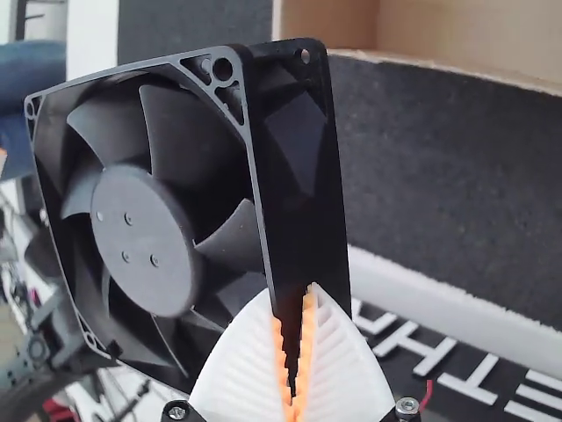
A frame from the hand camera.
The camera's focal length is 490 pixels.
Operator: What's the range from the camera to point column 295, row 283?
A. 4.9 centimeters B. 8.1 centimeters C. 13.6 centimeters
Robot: C.
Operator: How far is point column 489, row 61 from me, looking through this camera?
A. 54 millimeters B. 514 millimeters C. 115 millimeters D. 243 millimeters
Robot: D.
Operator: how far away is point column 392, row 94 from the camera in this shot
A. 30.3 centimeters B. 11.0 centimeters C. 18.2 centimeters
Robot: A.
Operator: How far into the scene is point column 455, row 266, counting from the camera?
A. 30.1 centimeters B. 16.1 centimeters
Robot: A.
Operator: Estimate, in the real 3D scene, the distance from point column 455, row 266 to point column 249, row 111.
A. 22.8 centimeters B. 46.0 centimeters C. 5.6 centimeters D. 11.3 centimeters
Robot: A.
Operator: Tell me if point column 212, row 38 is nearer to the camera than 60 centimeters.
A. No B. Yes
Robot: B.
